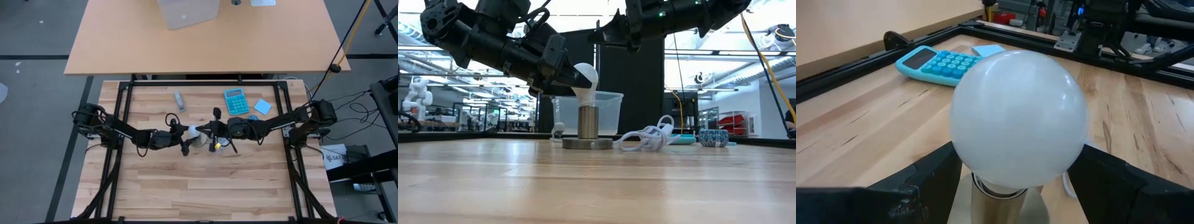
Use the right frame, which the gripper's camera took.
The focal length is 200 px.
Input: How far must the fingertips go to be at the lightbulb seen at (x=1019, y=118)? No need to be exact.
Output: Something like 4cm.
